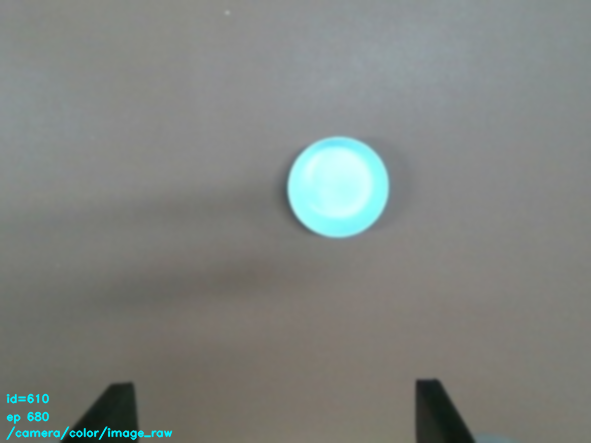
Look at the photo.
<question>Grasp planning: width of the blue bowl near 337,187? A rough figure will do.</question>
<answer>126 mm</answer>
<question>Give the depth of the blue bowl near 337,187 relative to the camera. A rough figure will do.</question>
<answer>605 mm</answer>
